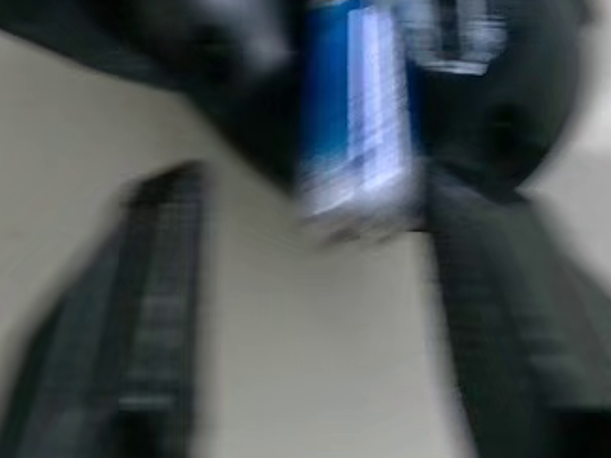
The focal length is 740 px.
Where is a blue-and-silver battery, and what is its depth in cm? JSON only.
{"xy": [359, 164], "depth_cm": 9.0}
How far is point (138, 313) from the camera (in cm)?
6.7
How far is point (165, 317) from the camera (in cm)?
6.7
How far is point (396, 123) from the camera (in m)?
0.09
